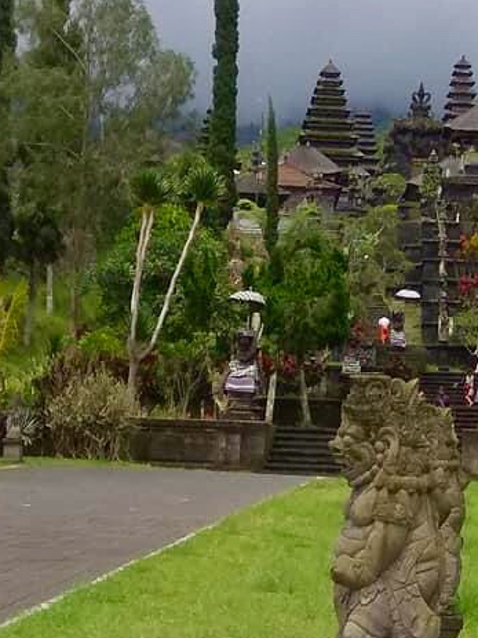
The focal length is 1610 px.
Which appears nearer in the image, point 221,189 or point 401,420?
point 401,420

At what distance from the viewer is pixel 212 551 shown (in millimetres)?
13116

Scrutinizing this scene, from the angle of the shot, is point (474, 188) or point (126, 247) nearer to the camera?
point (126, 247)

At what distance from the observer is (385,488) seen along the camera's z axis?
432cm

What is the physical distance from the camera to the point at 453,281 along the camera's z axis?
50079mm

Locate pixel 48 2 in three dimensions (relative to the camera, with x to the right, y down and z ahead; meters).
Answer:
(-4.86, -8.11, 41.10)

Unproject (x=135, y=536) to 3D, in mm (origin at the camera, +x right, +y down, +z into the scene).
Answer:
(-941, 1981, 14704)

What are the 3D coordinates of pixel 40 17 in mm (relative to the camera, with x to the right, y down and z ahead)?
(-5083, -7731, 41172)

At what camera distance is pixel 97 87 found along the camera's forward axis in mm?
41198

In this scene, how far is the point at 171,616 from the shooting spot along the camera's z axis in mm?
9316

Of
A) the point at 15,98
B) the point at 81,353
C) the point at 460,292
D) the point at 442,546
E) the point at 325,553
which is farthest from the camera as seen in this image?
the point at 460,292

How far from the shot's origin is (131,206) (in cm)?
3971

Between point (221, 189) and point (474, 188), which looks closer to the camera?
point (221, 189)

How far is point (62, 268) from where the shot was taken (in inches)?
1716

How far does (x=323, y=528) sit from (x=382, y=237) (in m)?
38.8

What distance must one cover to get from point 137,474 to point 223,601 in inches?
609

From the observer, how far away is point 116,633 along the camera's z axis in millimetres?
8542

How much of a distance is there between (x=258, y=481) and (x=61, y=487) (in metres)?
5.18

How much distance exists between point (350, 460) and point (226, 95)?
4623 centimetres

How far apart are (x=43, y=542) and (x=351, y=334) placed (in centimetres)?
2606

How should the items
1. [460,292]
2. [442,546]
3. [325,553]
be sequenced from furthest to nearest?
[460,292], [325,553], [442,546]

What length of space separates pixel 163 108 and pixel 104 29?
2.52 meters

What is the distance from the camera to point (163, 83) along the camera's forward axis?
137ft
